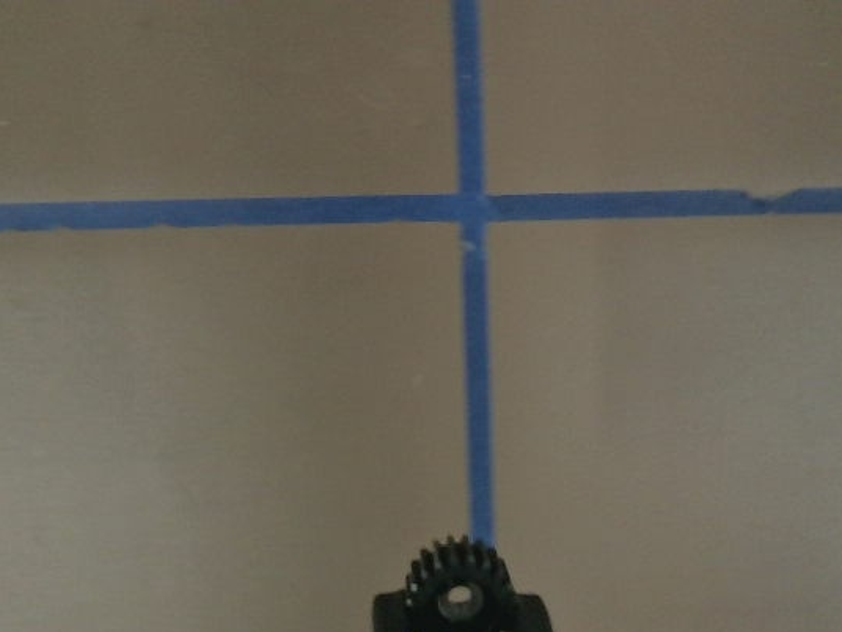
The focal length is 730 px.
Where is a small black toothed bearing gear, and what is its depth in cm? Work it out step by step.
Location: (457, 593)
Endpoints: (408, 610), (509, 582)
Apparent span = √((509 − 408)² + (610 − 582)²) = 105 px
Real span ≈ 2.1 cm
Distance = focal length × real span / apparent span = 730 × 2.1 / 105 = 14.6 cm
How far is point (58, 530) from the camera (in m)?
0.281
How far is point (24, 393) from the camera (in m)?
0.273
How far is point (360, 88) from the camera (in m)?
0.264
